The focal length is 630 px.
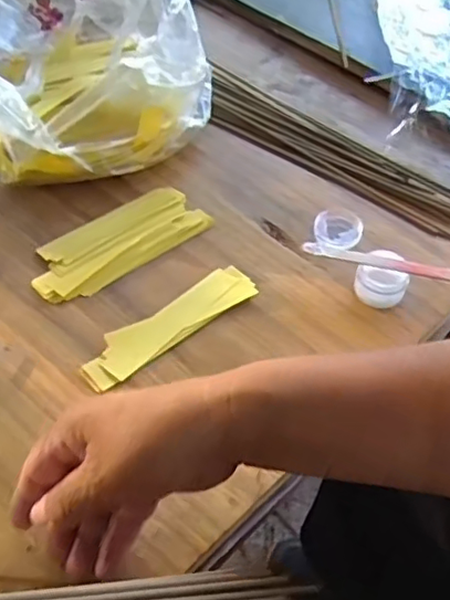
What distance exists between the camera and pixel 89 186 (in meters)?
0.533

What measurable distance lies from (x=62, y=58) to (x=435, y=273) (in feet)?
1.375

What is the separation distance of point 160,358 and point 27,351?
0.089 metres

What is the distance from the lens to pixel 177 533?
34.6cm

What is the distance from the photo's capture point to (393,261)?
449mm

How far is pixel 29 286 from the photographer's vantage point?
46.2 cm

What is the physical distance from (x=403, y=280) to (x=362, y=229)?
0.225ft

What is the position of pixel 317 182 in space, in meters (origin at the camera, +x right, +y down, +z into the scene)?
(0.078, -0.096, 0.537)

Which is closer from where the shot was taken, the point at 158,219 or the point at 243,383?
the point at 243,383

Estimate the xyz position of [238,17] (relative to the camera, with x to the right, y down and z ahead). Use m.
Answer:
(0.015, -0.295, 0.700)

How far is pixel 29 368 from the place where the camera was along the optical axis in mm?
418

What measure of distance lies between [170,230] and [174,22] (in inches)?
7.33

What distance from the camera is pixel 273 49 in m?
0.668

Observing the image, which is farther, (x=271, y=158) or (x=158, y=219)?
(x=271, y=158)

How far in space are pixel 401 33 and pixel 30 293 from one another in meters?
0.413

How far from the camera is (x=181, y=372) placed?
0.418 metres

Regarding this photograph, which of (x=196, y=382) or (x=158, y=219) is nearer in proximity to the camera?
(x=196, y=382)

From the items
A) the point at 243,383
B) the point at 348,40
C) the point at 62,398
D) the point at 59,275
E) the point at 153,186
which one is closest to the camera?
the point at 243,383

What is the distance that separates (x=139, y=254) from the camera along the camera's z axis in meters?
0.479

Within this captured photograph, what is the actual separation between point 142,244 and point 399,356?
0.254 metres

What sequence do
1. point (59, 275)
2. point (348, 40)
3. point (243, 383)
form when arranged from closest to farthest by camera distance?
point (243, 383) → point (59, 275) → point (348, 40)

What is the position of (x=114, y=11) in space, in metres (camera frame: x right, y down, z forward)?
(-0.100, -0.261, 0.613)

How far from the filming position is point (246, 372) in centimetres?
28.7
